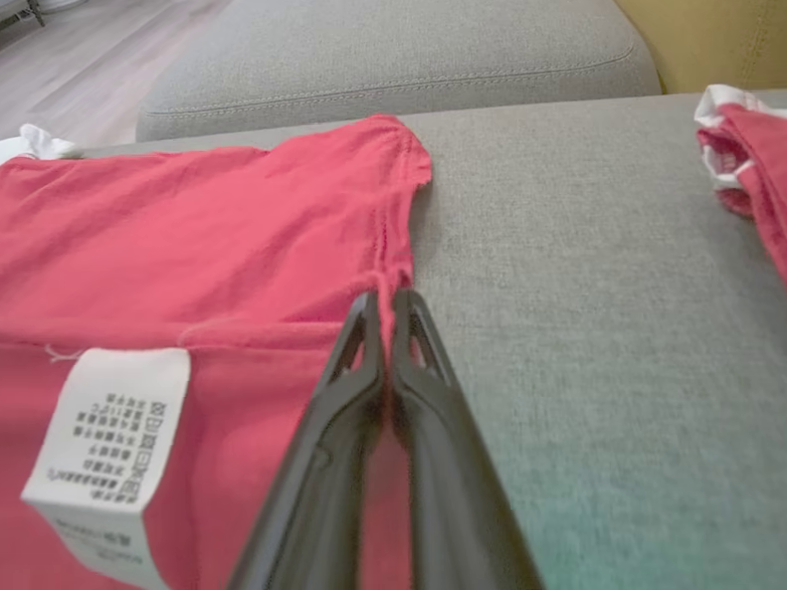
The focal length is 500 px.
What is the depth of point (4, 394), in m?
0.148
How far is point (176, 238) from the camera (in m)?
0.228
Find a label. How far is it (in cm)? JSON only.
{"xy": [112, 430], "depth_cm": 9.8}
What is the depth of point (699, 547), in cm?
11.8
